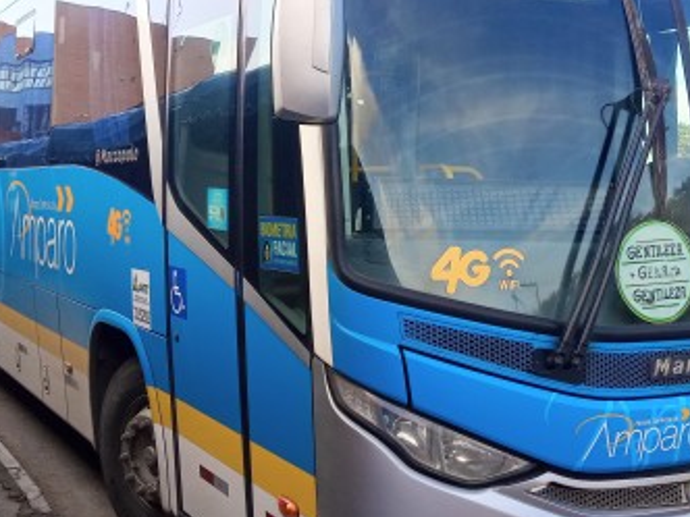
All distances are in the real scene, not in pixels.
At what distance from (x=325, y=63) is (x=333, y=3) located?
7.4 inches

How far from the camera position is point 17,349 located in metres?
7.18

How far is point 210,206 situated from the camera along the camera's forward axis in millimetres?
3829

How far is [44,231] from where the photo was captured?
20.4 feet

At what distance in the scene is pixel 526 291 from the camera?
3034mm

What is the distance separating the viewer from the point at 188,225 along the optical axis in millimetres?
4029

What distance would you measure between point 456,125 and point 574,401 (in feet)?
3.02

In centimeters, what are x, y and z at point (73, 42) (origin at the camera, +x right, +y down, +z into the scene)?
(-153, -123, 582)

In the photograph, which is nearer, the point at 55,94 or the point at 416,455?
the point at 416,455

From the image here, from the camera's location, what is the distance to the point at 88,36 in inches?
220

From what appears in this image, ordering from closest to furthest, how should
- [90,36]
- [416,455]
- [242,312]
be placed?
[416,455] → [242,312] → [90,36]

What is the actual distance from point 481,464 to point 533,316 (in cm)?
46

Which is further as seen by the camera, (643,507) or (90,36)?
(90,36)

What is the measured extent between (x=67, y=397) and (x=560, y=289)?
373 cm

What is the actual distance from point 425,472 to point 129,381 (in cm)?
233

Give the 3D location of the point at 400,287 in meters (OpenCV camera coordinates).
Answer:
(0.16, 0.09, 2.97)

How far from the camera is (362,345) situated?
9.71ft

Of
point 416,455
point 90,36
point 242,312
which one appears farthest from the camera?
point 90,36

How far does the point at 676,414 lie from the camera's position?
10.2ft

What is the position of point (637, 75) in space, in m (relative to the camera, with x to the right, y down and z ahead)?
(0.95, -0.59, 3.26)

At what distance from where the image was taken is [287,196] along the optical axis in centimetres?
324

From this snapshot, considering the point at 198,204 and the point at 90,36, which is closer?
the point at 198,204

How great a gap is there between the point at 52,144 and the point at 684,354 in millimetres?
4138
